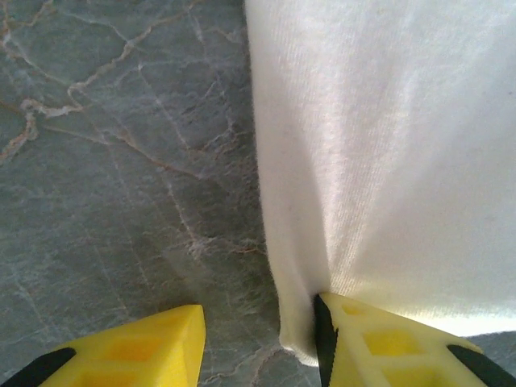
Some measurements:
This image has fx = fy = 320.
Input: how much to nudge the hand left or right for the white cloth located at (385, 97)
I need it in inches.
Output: Approximately 1.3 in right.
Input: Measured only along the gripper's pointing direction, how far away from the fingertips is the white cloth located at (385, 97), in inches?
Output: About 0.6 in, forward only.
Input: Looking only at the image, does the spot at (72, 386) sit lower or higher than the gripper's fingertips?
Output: The spot at (72, 386) is lower in the image.
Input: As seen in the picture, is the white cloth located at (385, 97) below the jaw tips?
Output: No.
